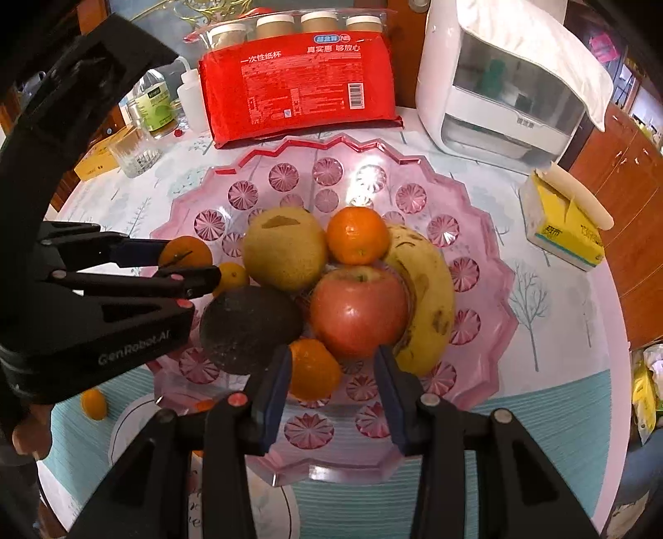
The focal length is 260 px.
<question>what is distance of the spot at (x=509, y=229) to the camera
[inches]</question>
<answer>10.1in</answer>
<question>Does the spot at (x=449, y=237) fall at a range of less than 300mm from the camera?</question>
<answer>Yes</answer>
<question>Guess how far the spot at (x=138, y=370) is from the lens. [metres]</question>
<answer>0.183m</answer>
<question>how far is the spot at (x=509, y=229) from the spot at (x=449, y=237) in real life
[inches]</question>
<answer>5.5in</answer>
